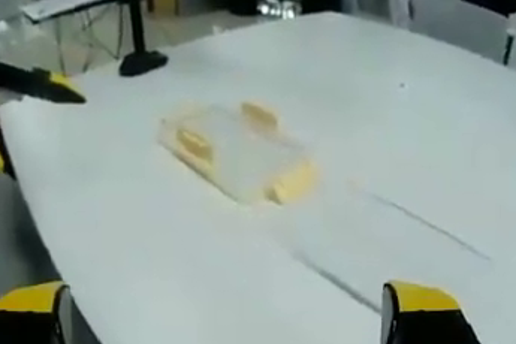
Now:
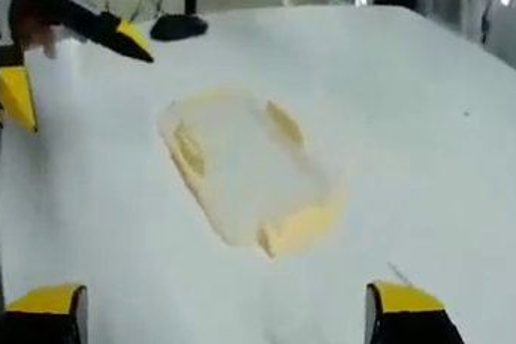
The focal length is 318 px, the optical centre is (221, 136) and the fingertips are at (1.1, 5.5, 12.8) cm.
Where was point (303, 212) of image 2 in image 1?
[296, 171]
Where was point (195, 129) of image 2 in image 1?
[194, 129]
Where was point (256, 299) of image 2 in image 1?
[277, 234]
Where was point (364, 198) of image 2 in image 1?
[339, 155]
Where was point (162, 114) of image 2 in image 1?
[158, 128]
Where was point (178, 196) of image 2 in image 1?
[190, 182]
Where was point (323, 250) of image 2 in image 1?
[320, 193]
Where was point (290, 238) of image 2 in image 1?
[293, 190]
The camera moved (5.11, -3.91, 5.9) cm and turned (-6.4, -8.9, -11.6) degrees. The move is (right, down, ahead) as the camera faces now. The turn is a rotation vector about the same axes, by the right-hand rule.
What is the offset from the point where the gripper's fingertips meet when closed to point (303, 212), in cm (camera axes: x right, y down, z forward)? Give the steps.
Same point in image 1: (296, 171)
Lens distortion: small
With the camera's turn undone = (296, 171) rotated by (6.4, 8.9, 11.6) degrees = (344, 156)
Parallax in y = 156 − 212 = -56 px
Pixels from centre = 156 − 136 = 20 px
Depth = (focal length × move down − pixels from centre × move ahead) / parallax = (318 × (-3.91) − 20 × 5.9) / (-56) = (-1243.38 − 118) / (-56) = -1361.38 / (-56) = 24.3 cm
Right of the camera ≈ 6.5 cm
Down from the camera ≈ 6.1 cm
Offset = (right, down, depth) − fingertips = (6.5, 6.1, 24.3) − (1.1, 5.5, 12.8) = (5.4, 0.6, 11.5) cm
Between the fingers? no
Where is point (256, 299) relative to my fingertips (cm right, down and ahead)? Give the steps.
Same point in image 1: (277, 234)
Lens distortion: too large to triangulate
Depth by eye ≈ 18.4 cm
Right of the camera ≈ 2.2 cm
Down from the camera ≈ 10.5 cm
Offset = (right, down, depth) − fingertips = (2.2, 10.5, 18.4) − (1.1, 5.5, 12.8) = (1.1, 5.0, 5.6) cm
Between the fingers? no
